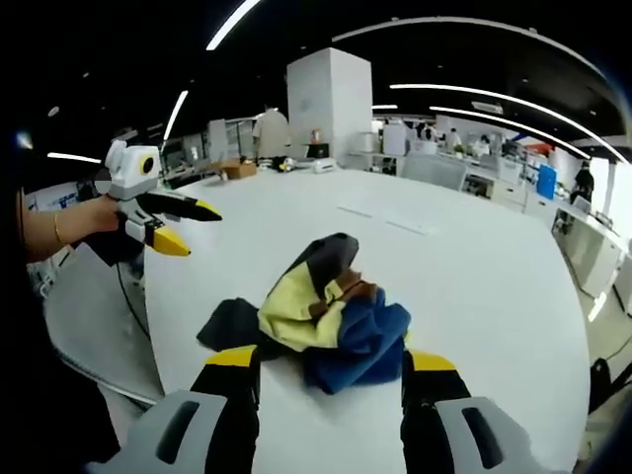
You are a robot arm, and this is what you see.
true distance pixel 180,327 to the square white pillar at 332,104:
343 centimeters
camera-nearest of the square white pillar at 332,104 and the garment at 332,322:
the garment
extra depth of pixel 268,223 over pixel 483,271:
24 centimeters
